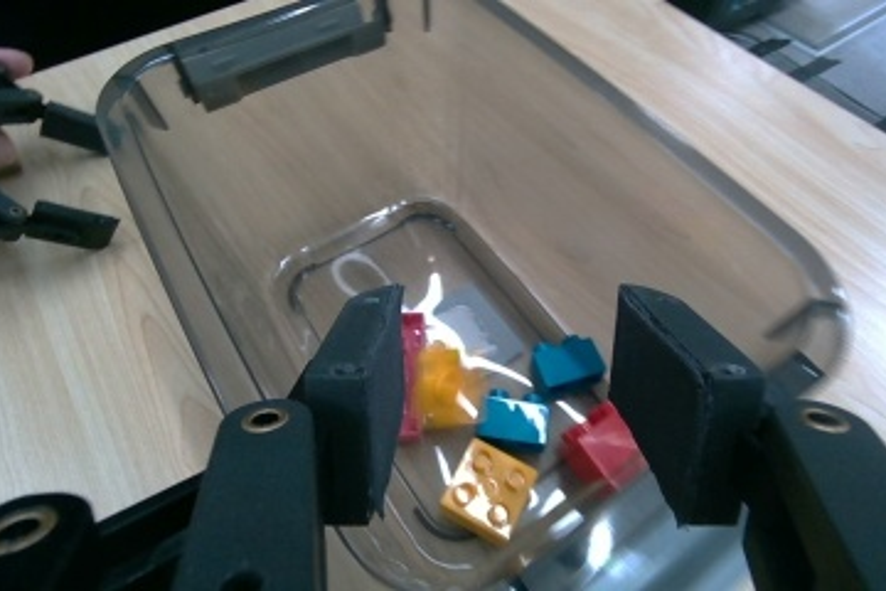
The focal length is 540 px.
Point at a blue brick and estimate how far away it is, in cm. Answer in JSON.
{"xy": [513, 427], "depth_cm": 23.9}
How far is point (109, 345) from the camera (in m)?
0.283
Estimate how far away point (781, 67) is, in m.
1.451
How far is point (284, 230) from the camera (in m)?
0.306
